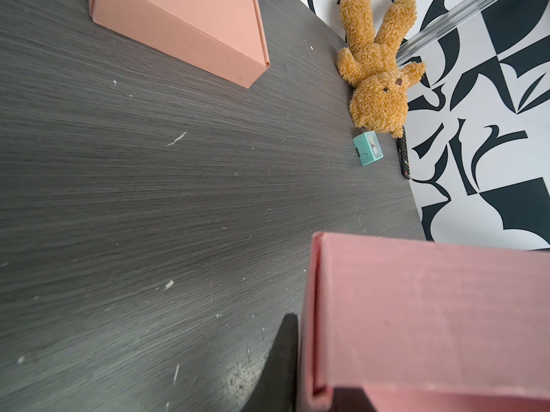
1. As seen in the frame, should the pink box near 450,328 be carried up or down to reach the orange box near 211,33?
up
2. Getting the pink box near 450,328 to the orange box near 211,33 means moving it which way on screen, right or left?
left
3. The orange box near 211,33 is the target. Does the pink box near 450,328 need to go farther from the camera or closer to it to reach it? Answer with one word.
farther
